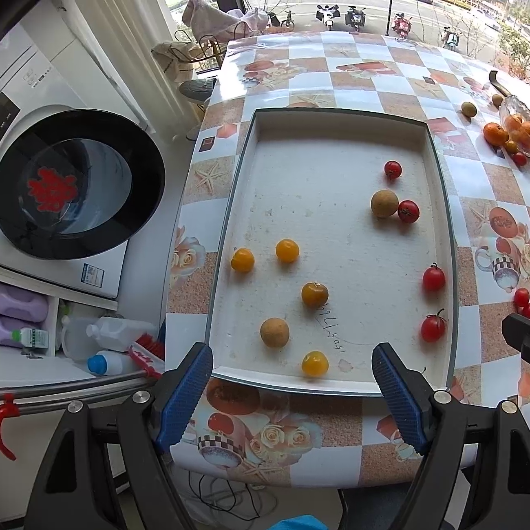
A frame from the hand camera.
If the red tomato located at <433, 277> and the tan round fruit located at <274, 330> got mixed up and traded places, where would the tan round fruit located at <274, 330> sit relative to the red tomato located at <433, 277> afterward, left or right?
Right.
If the red tomato located at <433, 277> slides right in the image, does the sideways gap between it and the small yellow-orange tomato located at <315, 363> get smaller?
No.
With y measured downward from the top of the image, whose center has the higher y number, the red tomato located at <433, 277> or the small yellow-orange tomato located at <315, 363>?
The small yellow-orange tomato.
In a top-to-bottom list of what's in the photo, would the small yellow-orange tomato located at <315, 363> be placed ahead of the red tomato located at <433, 277>?
No.
